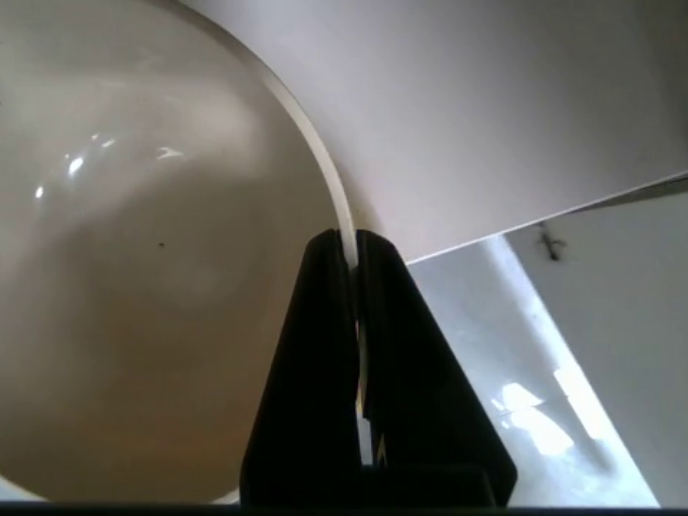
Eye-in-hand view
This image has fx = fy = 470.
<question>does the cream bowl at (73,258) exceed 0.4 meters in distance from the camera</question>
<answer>Nope</answer>
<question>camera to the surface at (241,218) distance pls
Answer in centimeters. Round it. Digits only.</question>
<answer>17</answer>
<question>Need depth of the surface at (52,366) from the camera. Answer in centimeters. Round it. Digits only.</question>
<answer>17</answer>
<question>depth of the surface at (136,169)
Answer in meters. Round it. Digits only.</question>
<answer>0.17</answer>
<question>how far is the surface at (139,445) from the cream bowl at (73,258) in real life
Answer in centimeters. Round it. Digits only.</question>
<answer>8</answer>
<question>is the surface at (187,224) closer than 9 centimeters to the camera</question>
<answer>Nope</answer>
